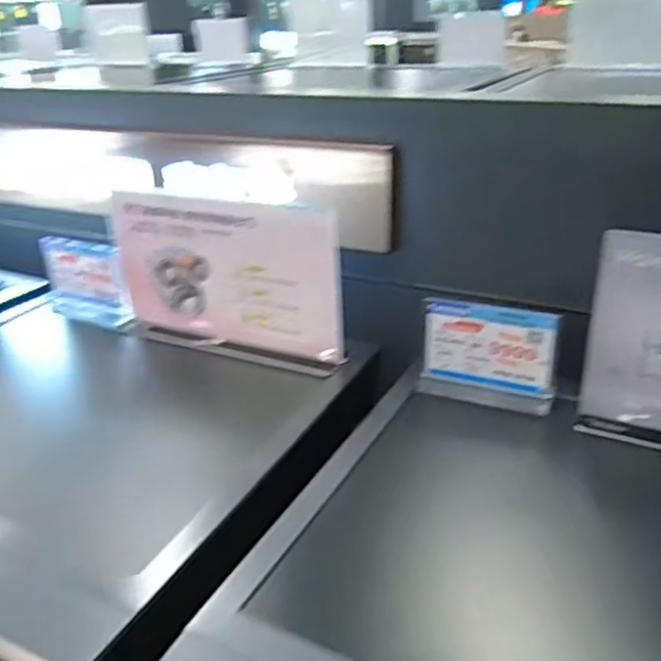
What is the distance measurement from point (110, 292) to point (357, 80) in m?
0.873

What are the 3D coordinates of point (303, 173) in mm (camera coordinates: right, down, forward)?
(-39, -228, 966)

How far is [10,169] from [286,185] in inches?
29.62

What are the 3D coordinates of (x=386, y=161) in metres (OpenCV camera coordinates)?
(0.078, -0.233, 0.916)

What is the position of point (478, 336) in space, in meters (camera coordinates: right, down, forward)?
(0.171, 0.007, 0.768)

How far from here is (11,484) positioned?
126.5 cm

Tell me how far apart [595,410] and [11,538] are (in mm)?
1094

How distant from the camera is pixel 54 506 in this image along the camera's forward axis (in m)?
1.305

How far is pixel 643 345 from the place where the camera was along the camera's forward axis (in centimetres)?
67.9

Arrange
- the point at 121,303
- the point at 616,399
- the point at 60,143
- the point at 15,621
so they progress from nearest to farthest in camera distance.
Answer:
the point at 616,399
the point at 121,303
the point at 15,621
the point at 60,143

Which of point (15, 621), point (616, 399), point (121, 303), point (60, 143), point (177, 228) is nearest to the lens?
point (616, 399)

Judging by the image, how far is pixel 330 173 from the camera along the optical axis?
94.8 centimetres

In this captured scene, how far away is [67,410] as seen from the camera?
1296 millimetres

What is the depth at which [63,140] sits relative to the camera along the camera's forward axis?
1.492 m

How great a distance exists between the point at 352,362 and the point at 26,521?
804 mm

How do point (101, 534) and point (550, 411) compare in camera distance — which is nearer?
point (550, 411)

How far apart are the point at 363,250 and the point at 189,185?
0.993 feet

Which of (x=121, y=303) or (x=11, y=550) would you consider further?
(x=11, y=550)

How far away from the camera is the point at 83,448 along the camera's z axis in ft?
4.354

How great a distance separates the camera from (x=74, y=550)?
1.314 m

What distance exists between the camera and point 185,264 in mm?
936

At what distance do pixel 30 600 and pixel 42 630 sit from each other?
6.0 cm

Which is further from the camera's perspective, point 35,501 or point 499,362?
point 35,501
